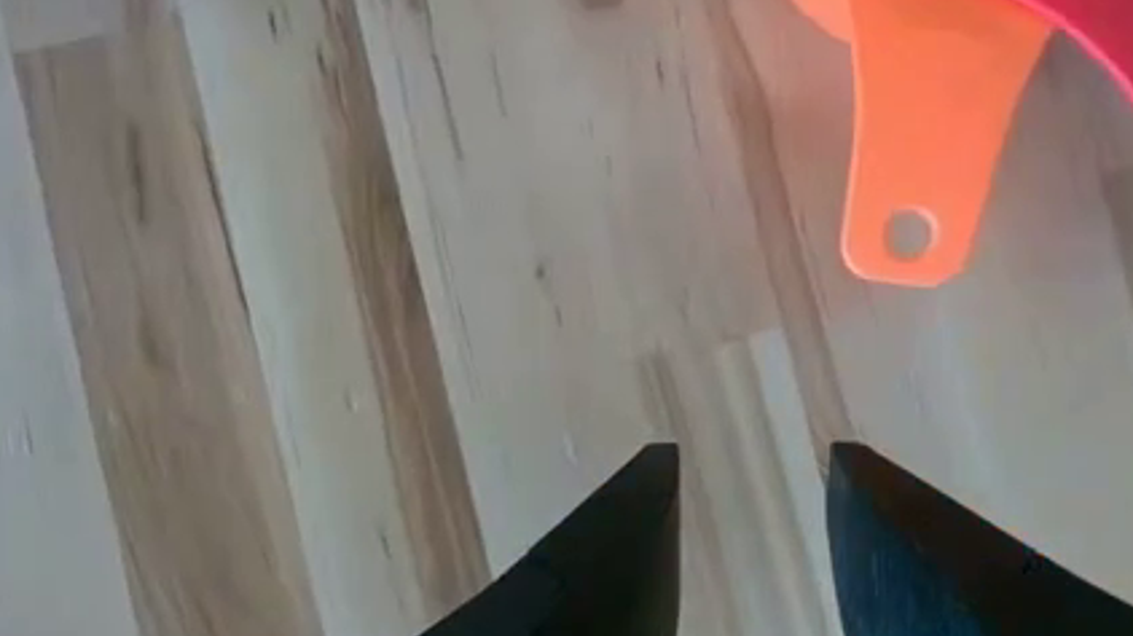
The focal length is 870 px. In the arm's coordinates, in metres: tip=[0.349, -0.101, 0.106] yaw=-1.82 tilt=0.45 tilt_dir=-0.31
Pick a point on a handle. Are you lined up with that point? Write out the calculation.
Handle: pixel (943, 41)
Going straight down, the gripper lands at: (713, 456)
Offset right in the picture ≈ 0.045 m
Offset up in the picture ≈ 0.087 m
Picture right, in the arm's axes = (cos(yaw), sin(yaw)) = (cos(-1.82), sin(-1.82)) = (-0.247, -0.969)
Picture up, in the arm's axes = (-sin(yaw), cos(yaw)) = (0.969, -0.247)
Move = offset right × picture right + offset up × picture up = 0.045 × (-0.247, -0.969) + 0.087 × (0.969, -0.247) = (0.073, -0.065) m
New position = tip + move = (0.349, -0.101) + (0.073, -0.065) = (0.422, -0.166) m
Length of the move = √(0.073² + (-0.065)²) = 0.098 m
Lined up (within 0.02 m)? 0.098 ≥ 0.02, so no
